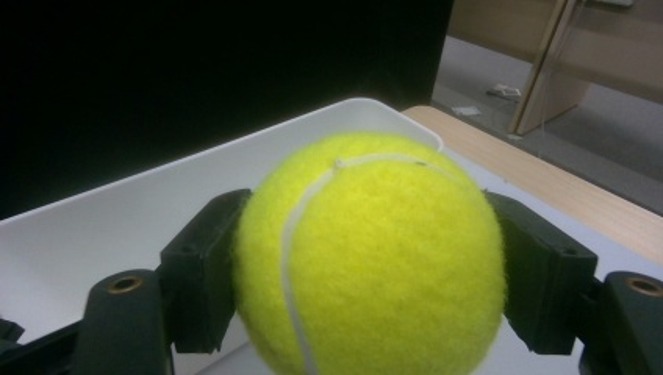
The white bin at (x=118, y=227) is less than 40 cm from camera, true? Write 1 for yes and 0 for no.
=> 1
Could you estimate how far the surface at (x=635, y=32) is from the camera? Give it in centimetres. Digits only.
=> 118.4
Estimate the camera's range to the tennis ball at (x=368, y=253). Give it in centimetres. Digits only.
=> 5.6
Find the depth of the surface at (x=469, y=105). Give it in centimetres. Digits only.
=> 188.0
What's the distance to the surface at (x=344, y=36) from the camera position? Give it in centimetres. Digits only.
=> 127.1
So how far away from us is the surface at (x=301, y=32) in this picture? Give it in centimetres. Digits only.
=> 116.3
Compute the depth of the surface at (x=255, y=58) in camera coordinates. Give it in centimetres. Digits only.
=> 113.3
Range to the surface at (x=634, y=30)? Give it in centimetres. Digits only.
=> 118.6
